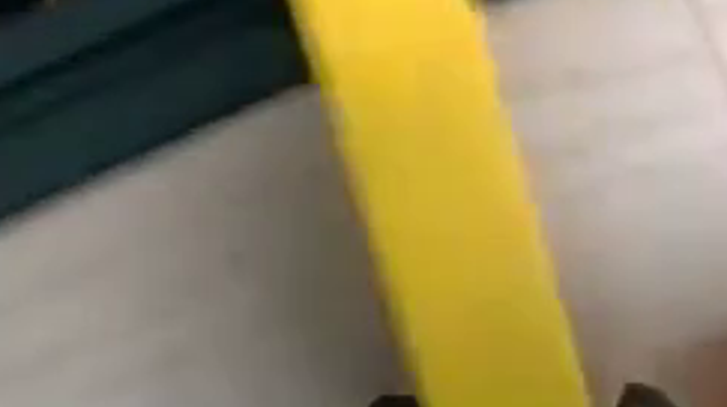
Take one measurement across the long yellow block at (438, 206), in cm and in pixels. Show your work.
Actual size ≈ 1.4 cm
Opposite edges: (367, 226), (523, 184)
Apparent size = √((523 - 367)² + (226 - 184)²) = 162 px
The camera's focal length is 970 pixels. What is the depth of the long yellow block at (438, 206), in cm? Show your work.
Distance from the camera = focal length × actual size / apparent size = 970 × 1.4 / 162 = 8.4 cm
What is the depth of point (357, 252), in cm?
10.6
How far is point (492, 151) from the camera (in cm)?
8.2
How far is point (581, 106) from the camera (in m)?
0.107
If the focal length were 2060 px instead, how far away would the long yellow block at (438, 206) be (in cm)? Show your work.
Distance from the camera = focal length × actual size / apparent size = 2060 × 1.4 / 162 = 17.8 cm
